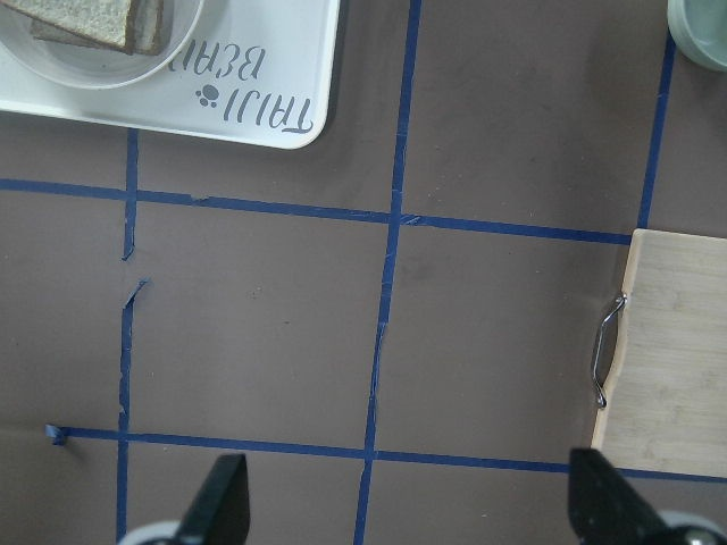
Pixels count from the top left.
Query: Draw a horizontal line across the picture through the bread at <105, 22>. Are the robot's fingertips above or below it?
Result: below
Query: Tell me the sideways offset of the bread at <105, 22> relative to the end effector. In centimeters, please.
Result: left by 22.6 cm
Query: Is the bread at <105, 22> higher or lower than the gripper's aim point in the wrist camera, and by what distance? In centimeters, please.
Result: up by 23.8 cm
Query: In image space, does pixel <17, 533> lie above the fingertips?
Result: no
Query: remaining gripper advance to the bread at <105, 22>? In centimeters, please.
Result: 29.1 cm
